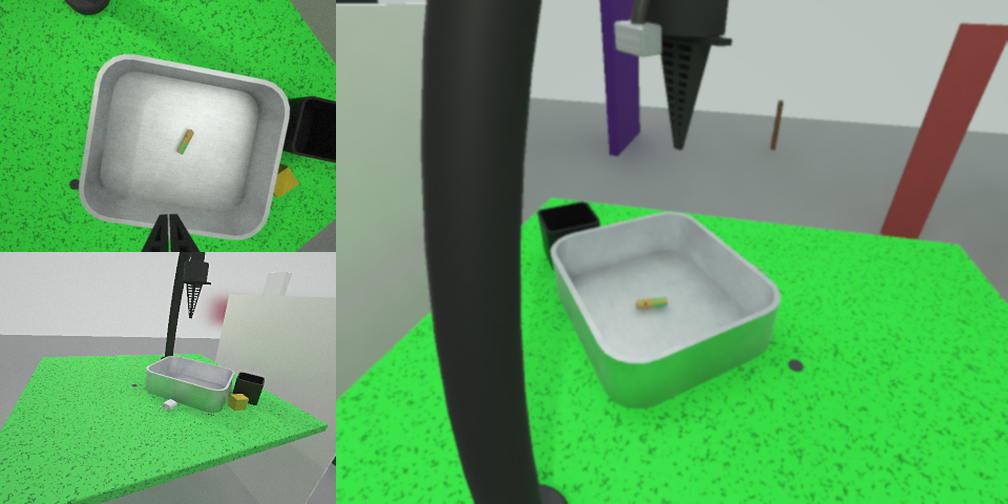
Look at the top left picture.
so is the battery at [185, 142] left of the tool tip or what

No.

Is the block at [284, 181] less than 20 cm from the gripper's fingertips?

No.

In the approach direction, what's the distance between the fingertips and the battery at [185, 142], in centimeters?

Approx. 26.1 cm.

